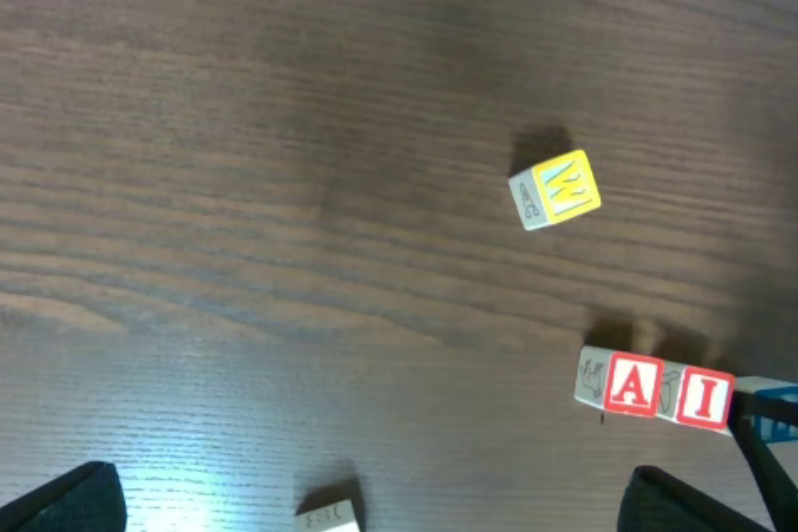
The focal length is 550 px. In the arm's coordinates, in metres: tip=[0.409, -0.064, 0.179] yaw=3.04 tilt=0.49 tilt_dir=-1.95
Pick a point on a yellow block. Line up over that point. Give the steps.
Yellow block: at (566, 183)
Spot straight below the gripper: (310, 371)
Error right in the picture ~ 0.121 m
Error up in the picture ~ 0.095 m
Picture right, in the arm's axes = (cos(yaw), sin(yaw)) = (cos(3.04), sin(3.04)) = (-0.995, 0.101)
Picture up, in the arm's axes = (-sin(yaw), cos(yaw)) = (-0.101, -0.995)
Move = error right * picture right + error up * picture up = 0.121 * (-0.995, 0.101) + 0.095 * (-0.101, -0.995) = (-0.130, -0.082) m
Goal = tip + move = (0.409, -0.064) + (-0.130, -0.082) = (0.279, -0.146) m
Distance to move = sqrt((-0.130)**2 + (-0.082)**2) = 0.154 m
Already lined up (within 0.02 m)? 0.154 >= 0.02, so no
